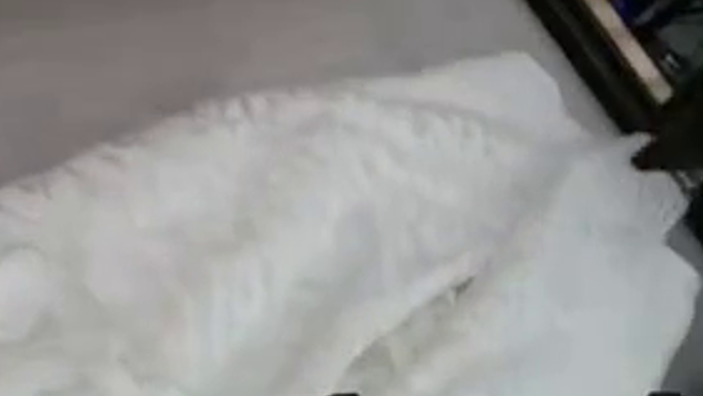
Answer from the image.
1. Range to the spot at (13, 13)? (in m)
0.328 meters.
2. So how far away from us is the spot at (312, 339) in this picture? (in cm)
30.3 centimeters.
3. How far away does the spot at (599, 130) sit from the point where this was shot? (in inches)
24.4 inches.
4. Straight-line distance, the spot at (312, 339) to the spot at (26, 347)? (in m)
0.110 meters.
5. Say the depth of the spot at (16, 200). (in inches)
10.1 inches.
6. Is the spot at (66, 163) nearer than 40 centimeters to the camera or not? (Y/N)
Y.
